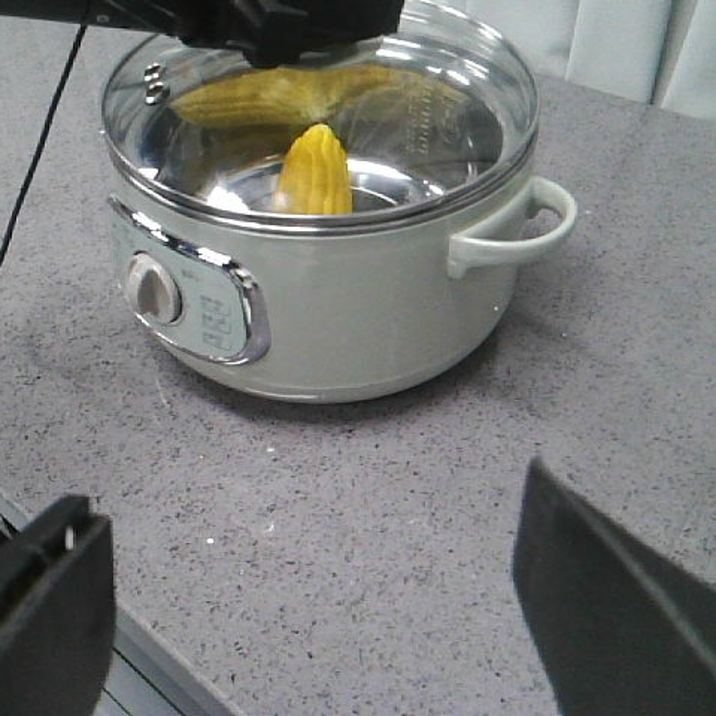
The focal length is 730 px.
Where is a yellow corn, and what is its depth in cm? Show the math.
Pixel: (315, 178)
Endpoints: (282, 169), (346, 169)
Apparent size = 346 - 282 = 64 px
True size ≈ 4.0 cm
Depth = focal length · true size / apparent size = 730 · 4.0 / 64 = 45.6 cm
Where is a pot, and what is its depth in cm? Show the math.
Pixel: (357, 305)
Endpoints: (114, 238), (542, 177)
Apparent size = √((542 - 114)² + (238 - 177)²) = 432 px
True size ≈ 22.5 cm
Depth = focal length · true size / apparent size = 730 · 22.5 / 432 = 38.0 cm
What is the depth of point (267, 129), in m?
0.508
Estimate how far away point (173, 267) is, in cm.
36.1
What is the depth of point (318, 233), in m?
0.328
